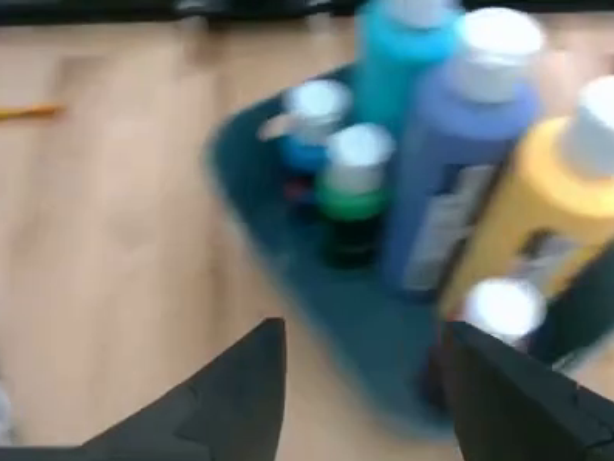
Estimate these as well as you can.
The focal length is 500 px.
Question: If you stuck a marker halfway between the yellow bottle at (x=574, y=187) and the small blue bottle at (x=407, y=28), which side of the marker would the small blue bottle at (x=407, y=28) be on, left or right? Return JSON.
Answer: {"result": "left"}

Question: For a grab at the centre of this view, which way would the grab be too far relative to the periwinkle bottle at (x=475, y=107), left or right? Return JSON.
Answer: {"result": "left"}

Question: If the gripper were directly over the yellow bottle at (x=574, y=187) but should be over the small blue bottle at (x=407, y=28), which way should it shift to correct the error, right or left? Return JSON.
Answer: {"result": "left"}

